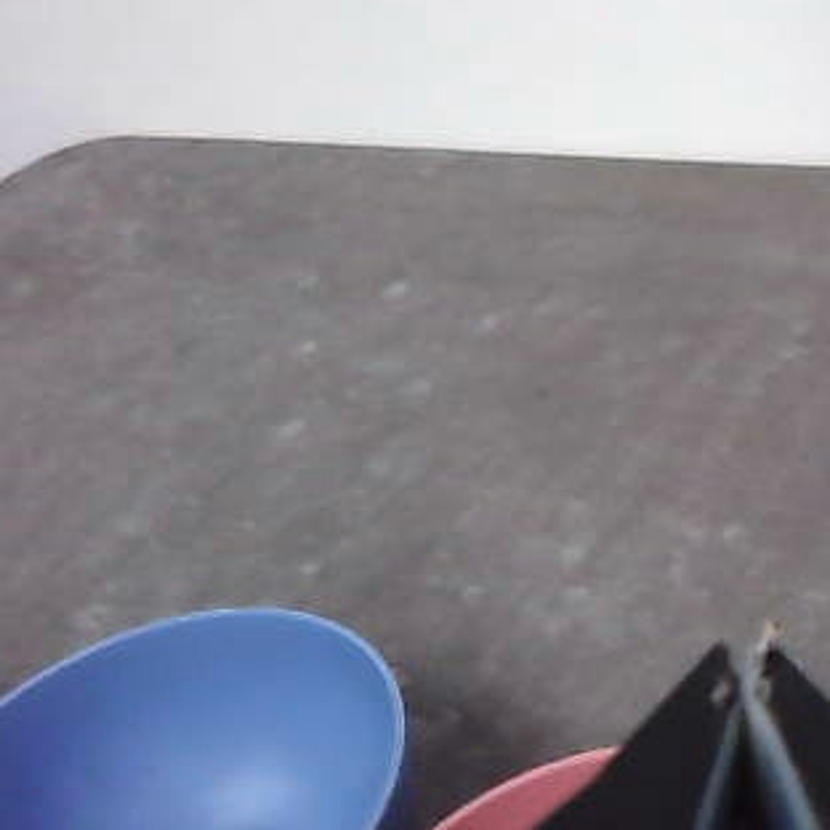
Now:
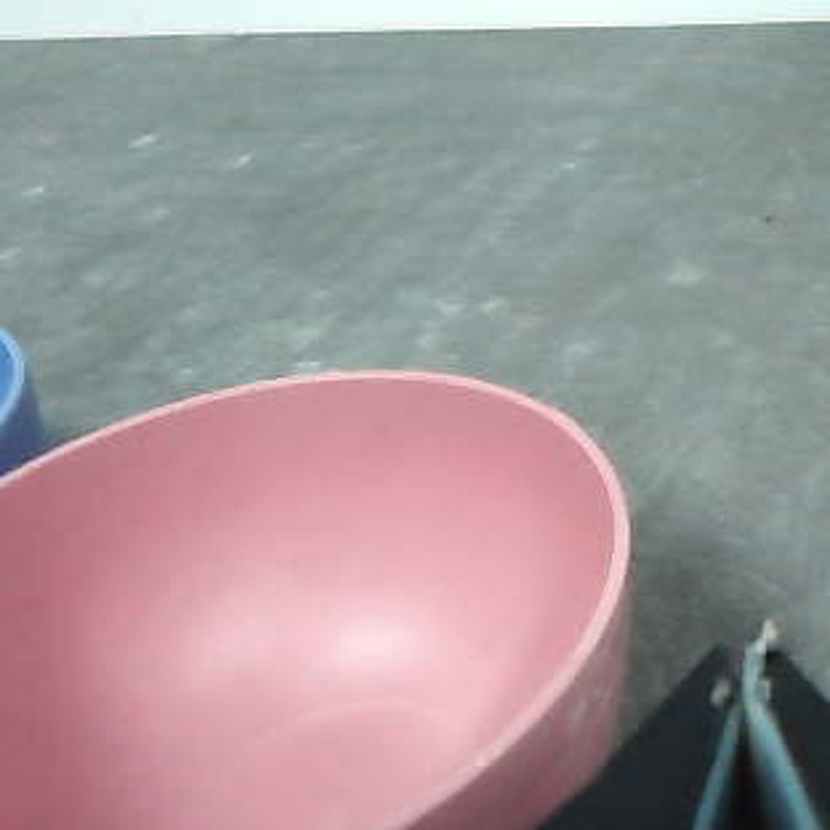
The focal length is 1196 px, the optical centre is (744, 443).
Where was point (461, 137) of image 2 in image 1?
[684, 308]
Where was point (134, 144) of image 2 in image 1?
[387, 294]
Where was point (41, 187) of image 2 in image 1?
[312, 343]
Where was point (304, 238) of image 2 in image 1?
[555, 429]
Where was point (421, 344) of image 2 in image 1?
[673, 577]
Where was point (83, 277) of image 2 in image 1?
[367, 463]
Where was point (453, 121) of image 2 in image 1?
[674, 286]
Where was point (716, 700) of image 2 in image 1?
on the gripper
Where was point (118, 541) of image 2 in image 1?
out of view
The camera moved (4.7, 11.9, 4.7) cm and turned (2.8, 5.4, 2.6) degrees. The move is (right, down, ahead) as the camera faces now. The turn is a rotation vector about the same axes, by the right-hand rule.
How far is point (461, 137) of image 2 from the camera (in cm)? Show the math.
Match in image 1: (684, 308)
Lens distortion: small
Corrected for the turn = (684, 308) rotated by (-2.8, -5.4, -2.6) degrees = (566, 371)
Shift in y = 371 − 137 = 234 px
Pixels from centre = 371 − 443 = -72 px
Depth = (focal length × move down − pixels from centre × move ahead) / shift = (1196 × 11.9 − (-72) × 4.7) / 234 = (14232.4 − (-338.4)) / 234 = 14570.8 / 234 = 62.3 cm
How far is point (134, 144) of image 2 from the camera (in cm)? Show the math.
Match in image 1: (387, 294)
Lens distortion: small
Corrected for the turn = (387, 294) rotated by (-2.8, -5.4, -2.6) degrees = (257, 368)
Shift in y = 368 − 144 = 224 px
Pixels from centre = 368 − 443 = -75 px
Depth = (focal length × move down − pixels from centre × move ahead) / shift = (1196 × 11.9 − (-75) × 4.7) / 224 = (14232.4 − (-352.5)) / 224 = 14584.9 / 224 = 65.1 cm
